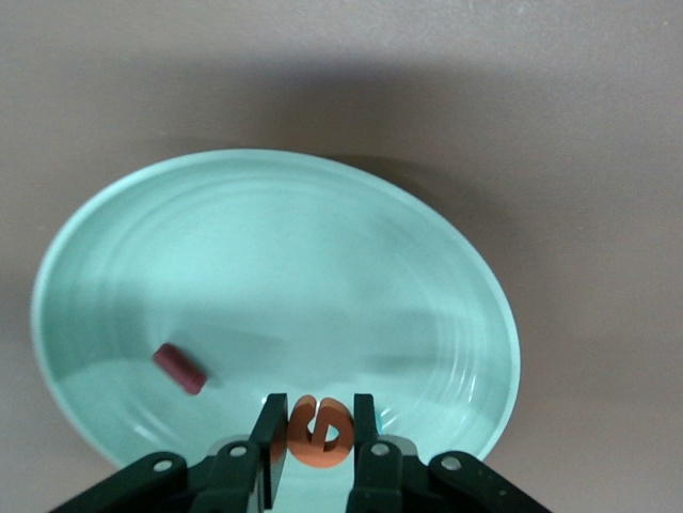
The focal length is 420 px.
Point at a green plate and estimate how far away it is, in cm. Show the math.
Position in the image: (278, 257)
Endpoints: (31, 310), (507, 302)
Size in pixels = √((507 - 31)² + (310 - 302)²) = 476 px
Actual size ≈ 18.0 cm
Distance from the camera = focal length · actual size / size in pixels = 420 · 18.0 / 476 = 15.9 cm
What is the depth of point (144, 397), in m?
0.202
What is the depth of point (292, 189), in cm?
14.9
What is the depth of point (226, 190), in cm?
15.0
